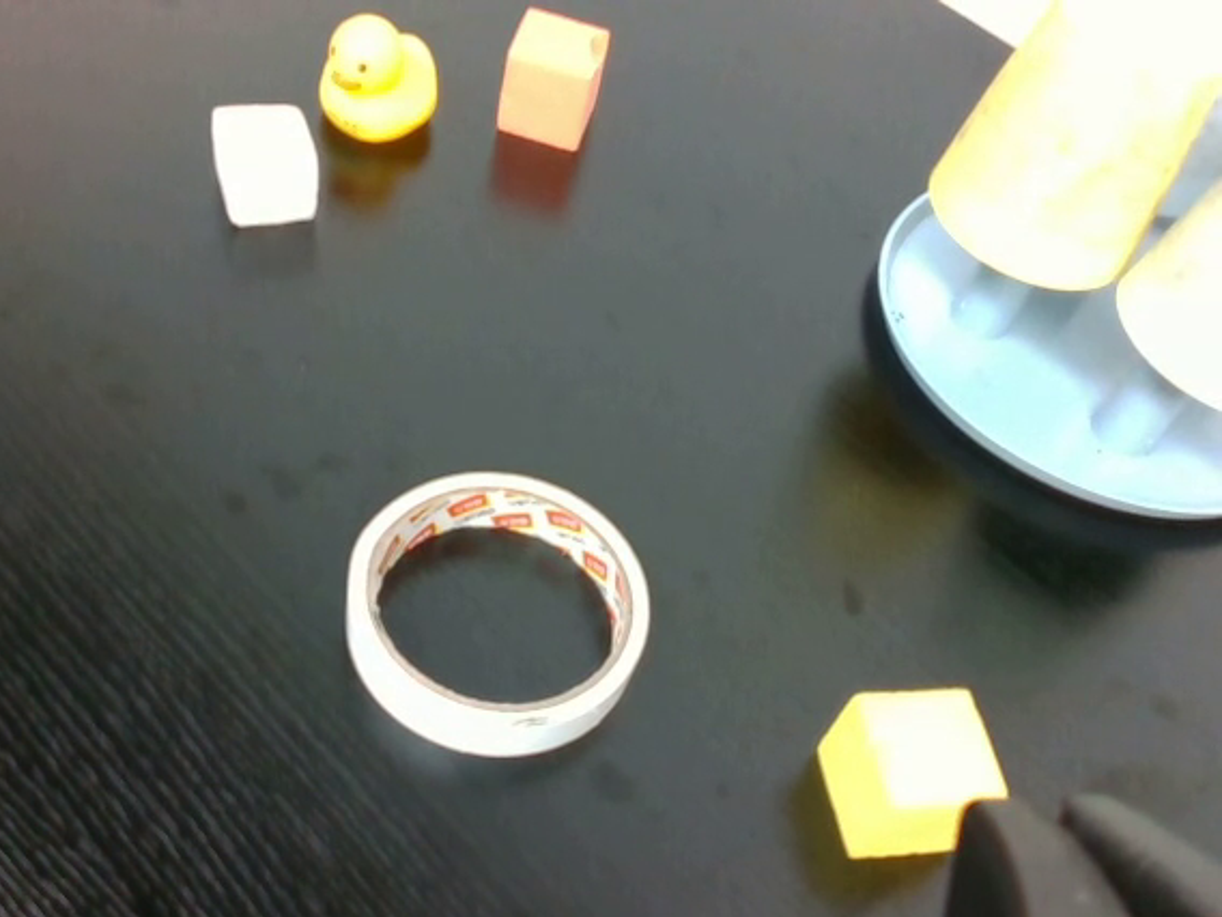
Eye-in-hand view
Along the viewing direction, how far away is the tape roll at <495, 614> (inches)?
15.3 inches
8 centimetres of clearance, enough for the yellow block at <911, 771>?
Yes
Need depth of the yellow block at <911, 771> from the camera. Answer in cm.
34.3 centimetres
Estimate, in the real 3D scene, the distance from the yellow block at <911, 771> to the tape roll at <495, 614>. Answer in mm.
124 millimetres
